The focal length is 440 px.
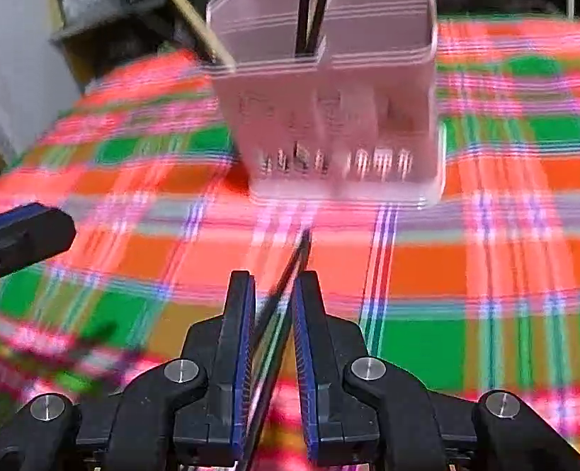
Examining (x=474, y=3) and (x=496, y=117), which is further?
(x=474, y=3)

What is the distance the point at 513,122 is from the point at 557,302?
17.2 cm

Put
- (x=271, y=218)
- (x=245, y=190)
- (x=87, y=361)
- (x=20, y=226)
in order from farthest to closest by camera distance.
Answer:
(x=245, y=190) > (x=271, y=218) > (x=87, y=361) > (x=20, y=226)

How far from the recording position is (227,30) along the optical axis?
27.3 centimetres

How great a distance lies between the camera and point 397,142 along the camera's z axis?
10.11 inches

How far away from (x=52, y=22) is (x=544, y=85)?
1518 mm

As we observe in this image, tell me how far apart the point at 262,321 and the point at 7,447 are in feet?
0.642

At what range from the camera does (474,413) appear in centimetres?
7.2

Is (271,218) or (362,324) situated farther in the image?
(271,218)

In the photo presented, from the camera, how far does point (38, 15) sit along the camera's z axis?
1165 millimetres

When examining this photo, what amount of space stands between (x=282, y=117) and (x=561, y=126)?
0.743ft

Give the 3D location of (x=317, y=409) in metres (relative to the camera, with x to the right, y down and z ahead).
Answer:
(0.005, 0.033, 0.077)

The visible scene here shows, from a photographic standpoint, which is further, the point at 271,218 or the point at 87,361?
the point at 271,218

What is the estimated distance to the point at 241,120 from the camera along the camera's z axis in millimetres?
279

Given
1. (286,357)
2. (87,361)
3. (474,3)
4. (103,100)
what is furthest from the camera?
(474,3)

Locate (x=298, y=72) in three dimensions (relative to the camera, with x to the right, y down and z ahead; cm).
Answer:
(0.5, -9.2, 23.5)

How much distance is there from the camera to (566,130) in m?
0.290

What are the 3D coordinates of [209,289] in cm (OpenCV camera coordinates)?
(-5.1, 3.5, 27.6)

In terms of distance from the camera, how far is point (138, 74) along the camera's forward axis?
0.617 meters

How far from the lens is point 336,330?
0.323 feet

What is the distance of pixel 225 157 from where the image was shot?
367 mm

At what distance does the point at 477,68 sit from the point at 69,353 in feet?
1.403

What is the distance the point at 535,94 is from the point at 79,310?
414mm
